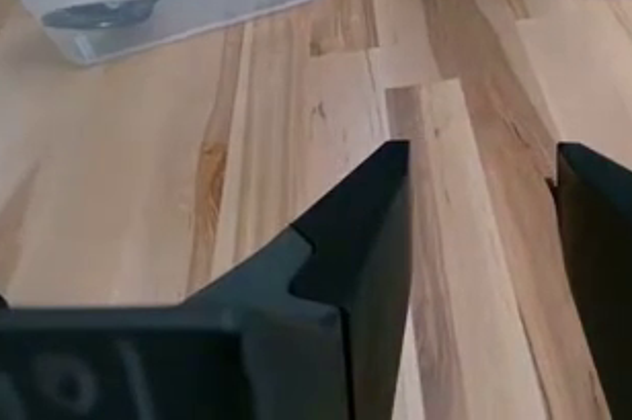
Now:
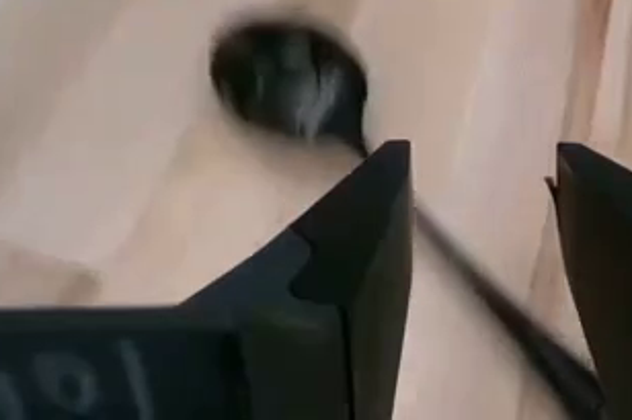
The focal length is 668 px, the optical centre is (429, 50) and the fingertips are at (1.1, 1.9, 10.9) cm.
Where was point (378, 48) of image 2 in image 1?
[35, 285]
